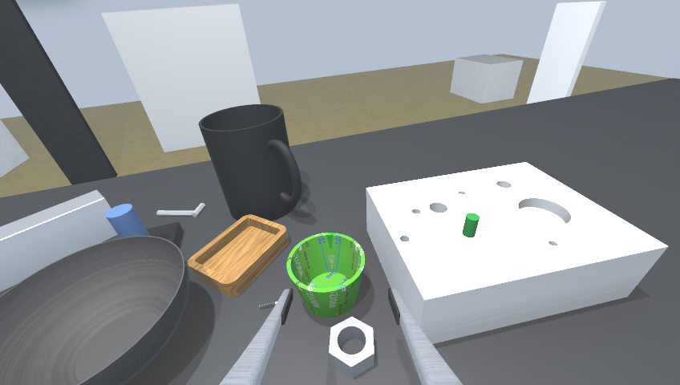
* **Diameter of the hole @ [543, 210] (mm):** 39 mm
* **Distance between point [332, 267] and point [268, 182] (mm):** 126 mm
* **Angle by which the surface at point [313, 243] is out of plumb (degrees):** 9°
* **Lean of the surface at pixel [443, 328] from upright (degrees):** 0°
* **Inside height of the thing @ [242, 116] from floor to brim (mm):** 116 mm
